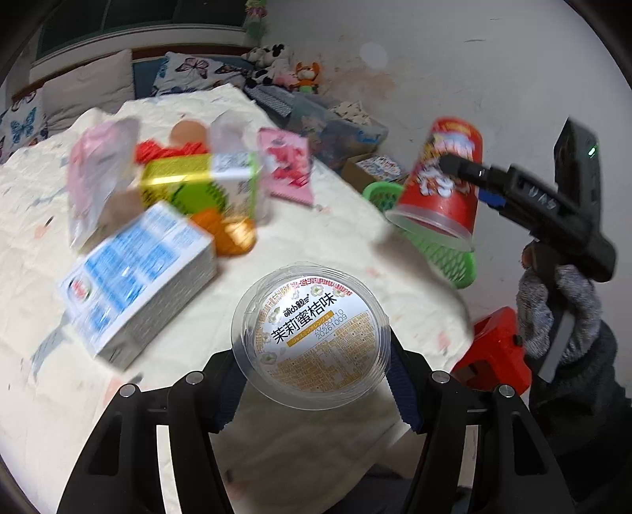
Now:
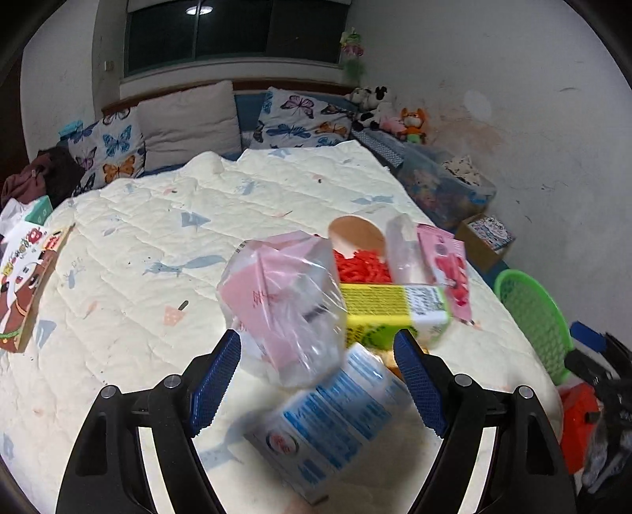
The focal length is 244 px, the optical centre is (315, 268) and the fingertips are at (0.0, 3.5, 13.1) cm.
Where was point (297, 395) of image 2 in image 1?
[101, 245]
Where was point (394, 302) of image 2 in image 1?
[197, 164]
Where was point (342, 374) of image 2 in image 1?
[140, 223]
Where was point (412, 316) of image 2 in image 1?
[212, 173]
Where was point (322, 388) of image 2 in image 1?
[121, 235]
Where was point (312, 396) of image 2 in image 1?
[111, 243]
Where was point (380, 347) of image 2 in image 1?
[189, 210]
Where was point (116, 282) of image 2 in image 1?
[7, 225]
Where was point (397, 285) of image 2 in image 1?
[208, 154]
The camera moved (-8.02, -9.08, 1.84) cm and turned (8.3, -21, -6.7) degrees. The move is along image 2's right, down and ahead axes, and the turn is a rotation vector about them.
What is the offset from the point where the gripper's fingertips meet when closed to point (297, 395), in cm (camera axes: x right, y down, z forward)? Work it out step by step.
In image 1: (101, 245)
Lens distortion: too large to triangulate
Estimated depth ≈ 14.2 cm
Right of the camera ≈ -1.1 cm
Down from the camera ≈ 8.2 cm
Offset = (right, down, depth) - fingertips = (-1.1, 8.2, 14.2) - (0.0, 3.5, 13.1) = (-1.1, 4.7, 1.1) cm
Would closing now pinch that exact spot? no
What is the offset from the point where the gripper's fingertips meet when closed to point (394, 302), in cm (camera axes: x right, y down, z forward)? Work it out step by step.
In image 1: (197, 164)
Lens distortion: too large to triangulate
Estimated depth ≈ 18.3 cm
Right of the camera ≈ 6.2 cm
Down from the camera ≈ 2.6 cm
Offset = (right, down, depth) - fingertips = (6.2, 2.6, 18.3) - (0.0, 3.5, 13.1) = (6.2, -0.9, 5.2) cm
Would closing now pinch that exact spot? no
